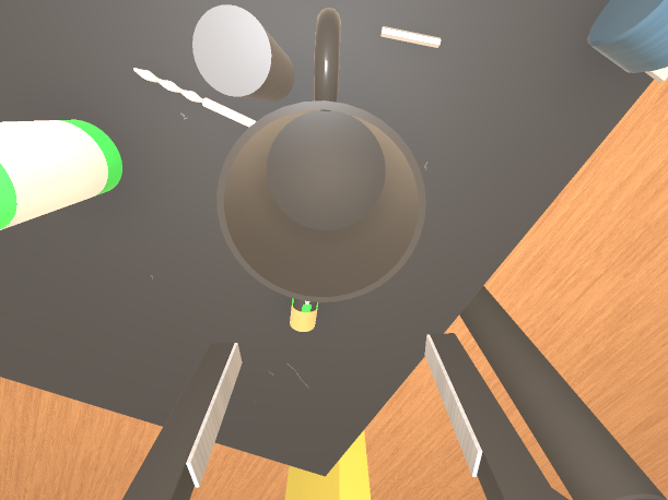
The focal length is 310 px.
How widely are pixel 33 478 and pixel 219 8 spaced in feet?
8.04

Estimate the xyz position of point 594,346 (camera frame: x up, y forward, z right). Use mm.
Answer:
(-382, 1209, 1023)

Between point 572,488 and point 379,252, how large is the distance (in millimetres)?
471

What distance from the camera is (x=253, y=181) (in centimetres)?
17.3

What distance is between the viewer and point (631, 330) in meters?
1.18

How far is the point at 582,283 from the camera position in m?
1.09

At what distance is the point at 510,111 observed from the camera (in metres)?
0.20

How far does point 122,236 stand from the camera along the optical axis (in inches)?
9.13

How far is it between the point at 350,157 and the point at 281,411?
0.26 metres

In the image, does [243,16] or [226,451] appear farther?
[226,451]

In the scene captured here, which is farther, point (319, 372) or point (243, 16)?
point (319, 372)

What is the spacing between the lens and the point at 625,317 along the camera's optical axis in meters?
1.15

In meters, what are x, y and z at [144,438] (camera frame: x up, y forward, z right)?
(-0.890, 1.436, -0.892)

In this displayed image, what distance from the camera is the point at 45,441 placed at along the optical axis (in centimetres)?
144.6

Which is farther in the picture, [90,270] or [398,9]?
[90,270]

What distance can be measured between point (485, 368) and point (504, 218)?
1251 mm

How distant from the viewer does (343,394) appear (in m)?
0.30
